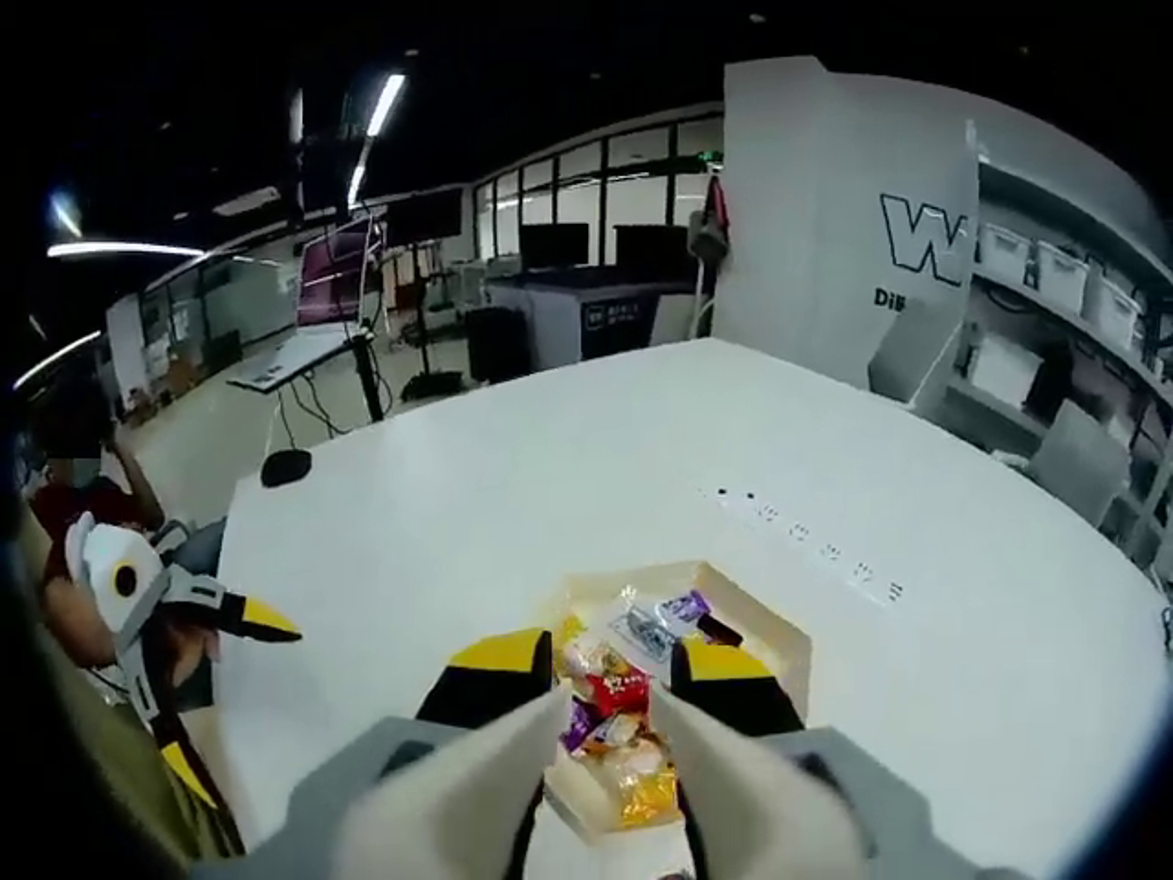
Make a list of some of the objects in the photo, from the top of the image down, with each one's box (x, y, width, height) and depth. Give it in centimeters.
1. black monitor: [385, 189, 77, 59]; 194.1 cm
2. black monitor: [519, 224, 71, 47]; 251.3 cm
3. black monitor: [614, 226, 82, 54]; 309.8 cm
4. gray chair: [867, 301, 97, 119]; 98.1 cm
5. black computer mouse: [260, 449, 52, 39]; 42.3 cm
6. beige tray: [539, 561, 273, 281]; 16.2 cm
7. purple candy wrapper: [658, 590, 53, 44]; 28.4 cm
8. red candy wrapper: [586, 669, 63, 48]; 21.1 cm
9. purple candy wrapper: [561, 698, 40, 54]; 20.1 cm

